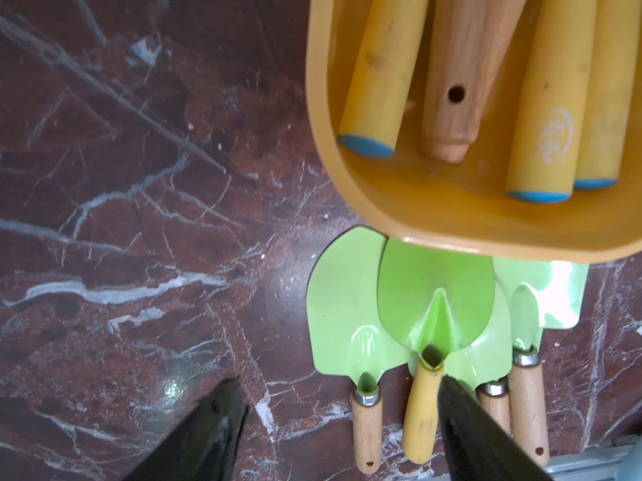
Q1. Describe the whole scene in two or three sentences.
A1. Several small hand tools with green blades and wooden or yellow handles lie on a dark reddish-brown, marble-patterned surface with pale veins. Beside them is a yellow-orange container with more yellow and wooden handles in it. Two dark gripper fingers reach in from the bottom edge of the photo.

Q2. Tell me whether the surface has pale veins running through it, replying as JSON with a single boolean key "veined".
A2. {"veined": true}

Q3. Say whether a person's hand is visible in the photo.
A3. No, no hand is visible.

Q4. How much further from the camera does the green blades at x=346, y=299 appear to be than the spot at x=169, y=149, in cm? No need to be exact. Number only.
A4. 3

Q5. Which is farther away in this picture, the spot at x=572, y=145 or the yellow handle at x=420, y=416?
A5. yellow handle at x=420, y=416

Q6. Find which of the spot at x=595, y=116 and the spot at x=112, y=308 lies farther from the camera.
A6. spot at x=112, y=308

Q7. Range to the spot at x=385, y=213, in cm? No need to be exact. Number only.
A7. 9

